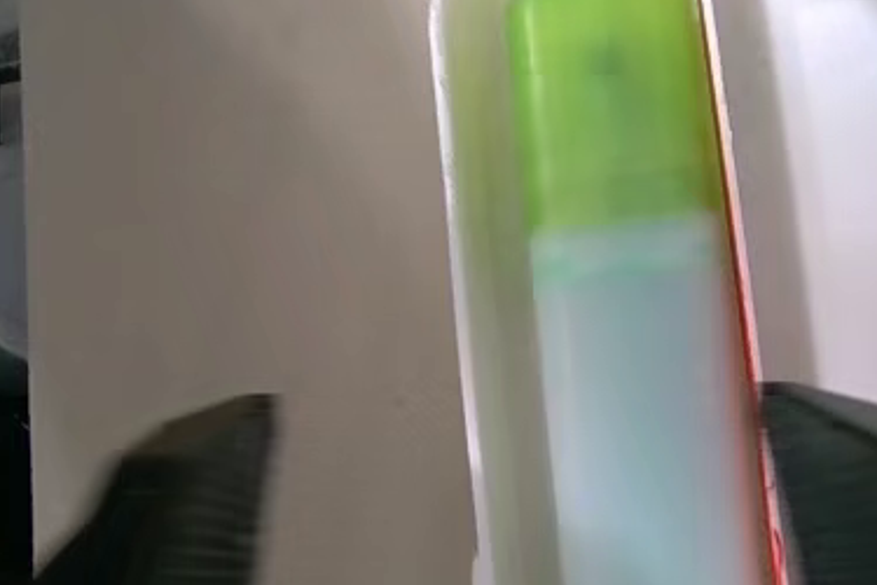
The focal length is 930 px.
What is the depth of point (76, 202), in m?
0.170
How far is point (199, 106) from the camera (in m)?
0.162
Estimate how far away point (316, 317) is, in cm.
15.1
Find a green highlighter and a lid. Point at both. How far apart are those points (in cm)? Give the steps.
Green highlighter: pixel (637, 314), depth ~ 13.4 cm
Lid: pixel (616, 143), depth ~ 13.8 cm
Difference across the image ~ 2.6 cm
Depth difference = 13.8 - 13.4 = 0.4 cm
Total distance = sqrt(difference across the image**2 + depth difference**2) = sqrt(2.6**2 + 0.4**2) = 2.6 cm
